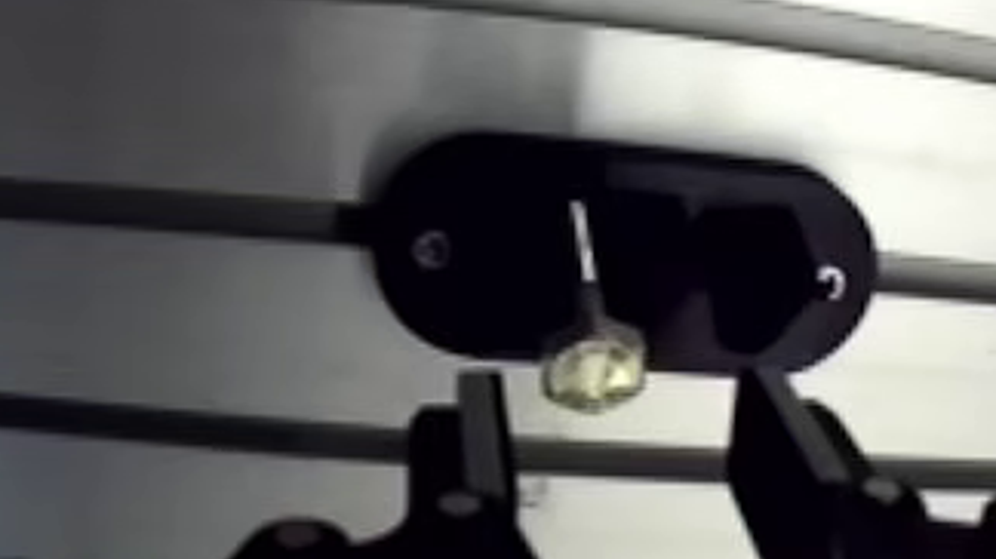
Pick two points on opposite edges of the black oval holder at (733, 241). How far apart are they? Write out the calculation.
Real size ≈ 10.5 cm
Edge pixels: (371, 237), (877, 277)
Size in pixels = √((877 - 371)² + (277 - 237)²) = 508 px
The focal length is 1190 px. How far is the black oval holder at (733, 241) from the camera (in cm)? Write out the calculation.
Depth = focal length · real size / size in pixels = 1190 · 10.5 / 508 = 24.6 cm
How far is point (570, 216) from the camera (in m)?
0.226
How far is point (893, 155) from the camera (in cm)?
23.4
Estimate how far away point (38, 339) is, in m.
0.247
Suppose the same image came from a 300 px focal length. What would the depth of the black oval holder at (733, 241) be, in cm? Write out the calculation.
Depth = focal length · real size / size in pixels = 300 · 10.5 / 508 = 6.2 cm
